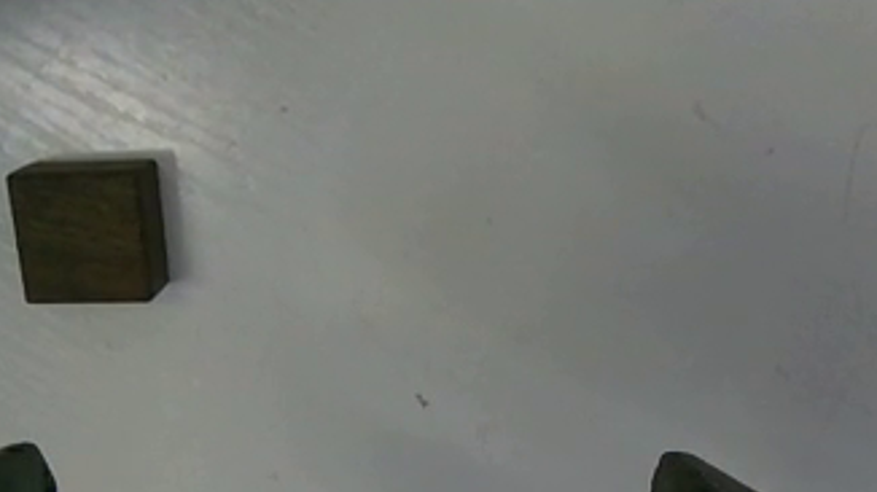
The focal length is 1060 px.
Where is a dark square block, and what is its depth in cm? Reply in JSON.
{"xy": [87, 219], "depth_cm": 23.1}
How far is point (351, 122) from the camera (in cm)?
23.3
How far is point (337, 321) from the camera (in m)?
0.249
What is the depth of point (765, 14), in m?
0.218
